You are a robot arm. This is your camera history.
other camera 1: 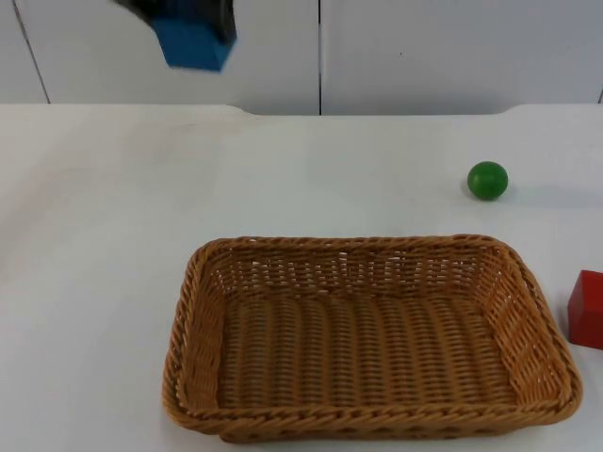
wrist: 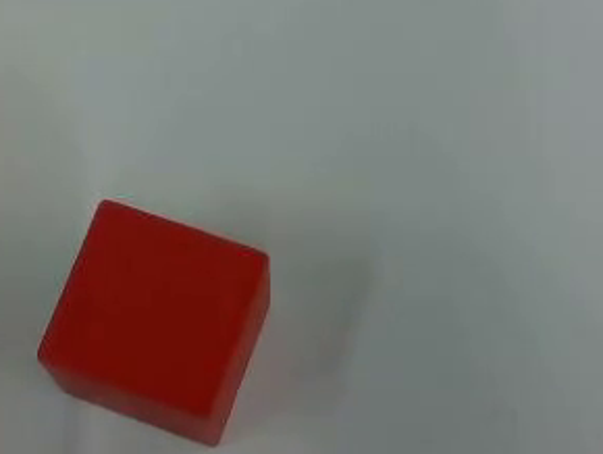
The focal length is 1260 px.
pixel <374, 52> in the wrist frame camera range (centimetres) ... 41.7
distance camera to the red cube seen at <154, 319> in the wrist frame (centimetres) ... 33.3
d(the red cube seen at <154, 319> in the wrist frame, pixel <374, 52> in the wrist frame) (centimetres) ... 13.3
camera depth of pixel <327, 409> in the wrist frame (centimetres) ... 37.5
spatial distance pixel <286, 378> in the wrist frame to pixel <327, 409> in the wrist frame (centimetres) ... 1.5
